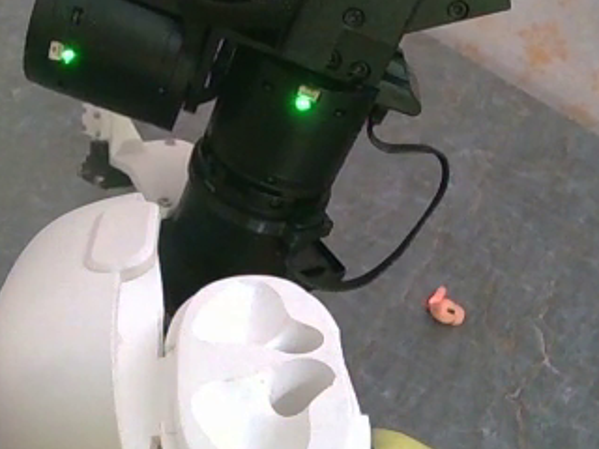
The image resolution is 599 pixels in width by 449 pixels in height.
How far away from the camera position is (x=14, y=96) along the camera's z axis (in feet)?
1.803

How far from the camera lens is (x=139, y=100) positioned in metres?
0.262

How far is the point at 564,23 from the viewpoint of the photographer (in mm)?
793

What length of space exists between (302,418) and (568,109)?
813 millimetres

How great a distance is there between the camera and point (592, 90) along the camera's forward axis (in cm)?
79.8

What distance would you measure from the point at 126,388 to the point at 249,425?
1.7 centimetres

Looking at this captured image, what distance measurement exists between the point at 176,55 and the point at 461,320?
298mm

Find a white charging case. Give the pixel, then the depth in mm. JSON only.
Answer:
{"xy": [257, 418], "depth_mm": 76}

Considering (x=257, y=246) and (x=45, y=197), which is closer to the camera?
(x=257, y=246)

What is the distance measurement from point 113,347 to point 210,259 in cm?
24.3

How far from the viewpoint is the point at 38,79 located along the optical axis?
0.864 feet

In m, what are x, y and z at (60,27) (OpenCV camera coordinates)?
(-0.083, -0.068, 0.249)

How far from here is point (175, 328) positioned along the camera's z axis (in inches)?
3.54

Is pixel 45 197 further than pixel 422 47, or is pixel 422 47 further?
pixel 422 47

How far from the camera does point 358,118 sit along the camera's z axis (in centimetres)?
26.9

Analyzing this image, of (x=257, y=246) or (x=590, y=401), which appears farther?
(x=590, y=401)

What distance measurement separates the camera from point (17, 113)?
21.11 inches

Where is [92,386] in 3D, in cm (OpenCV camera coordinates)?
(-1.7, 1.4, 6.0)
